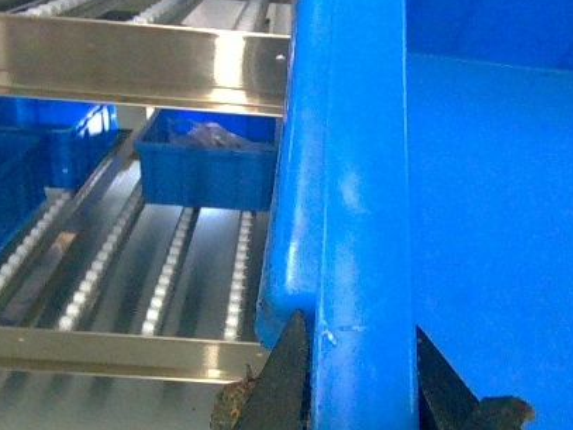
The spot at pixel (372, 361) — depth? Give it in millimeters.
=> 80 mm.
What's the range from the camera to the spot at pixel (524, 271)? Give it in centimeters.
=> 26.1 cm.
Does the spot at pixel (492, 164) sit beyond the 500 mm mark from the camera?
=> No.
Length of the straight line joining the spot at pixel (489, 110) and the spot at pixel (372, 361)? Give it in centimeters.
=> 24.0 cm.
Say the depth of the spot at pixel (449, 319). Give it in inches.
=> 9.7 in.
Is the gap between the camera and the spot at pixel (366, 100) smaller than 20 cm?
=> Yes.
